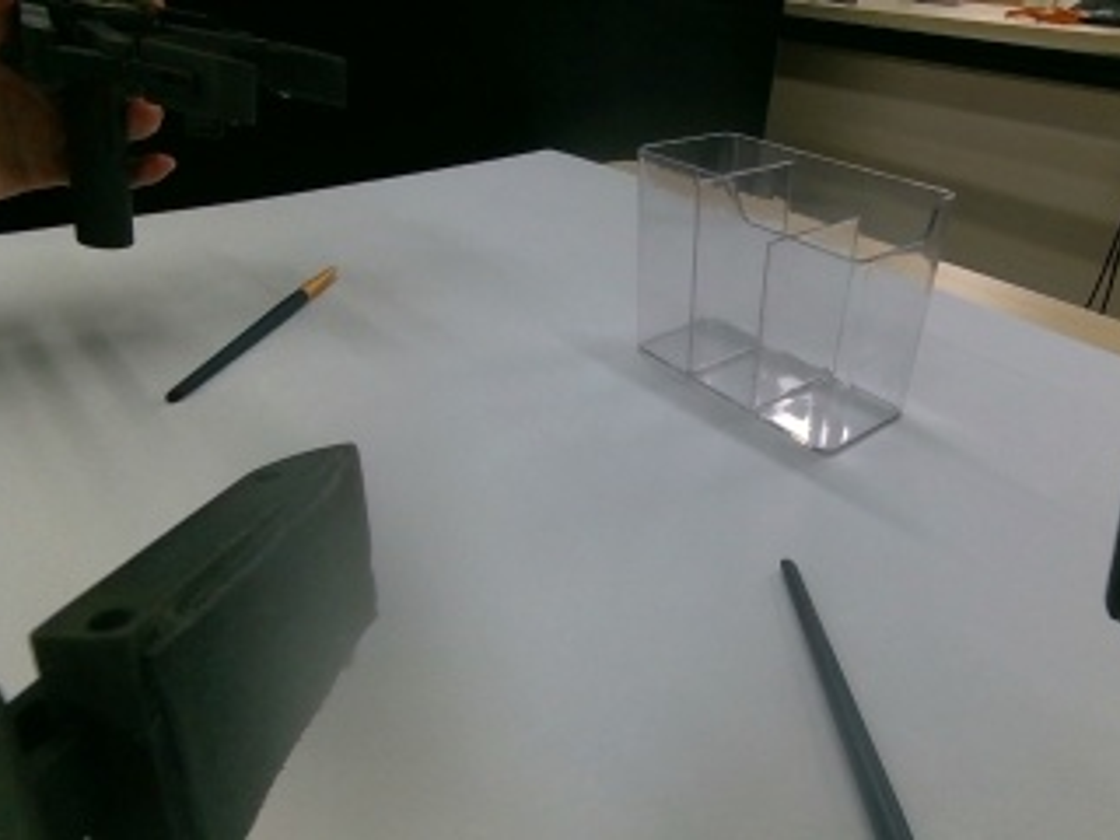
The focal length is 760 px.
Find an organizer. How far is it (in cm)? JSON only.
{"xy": [841, 271], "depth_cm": 27.3}
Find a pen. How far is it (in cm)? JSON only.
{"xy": [316, 288], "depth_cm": 43.4}
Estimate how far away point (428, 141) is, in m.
0.91
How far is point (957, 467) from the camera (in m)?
0.31
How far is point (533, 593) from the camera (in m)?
0.24
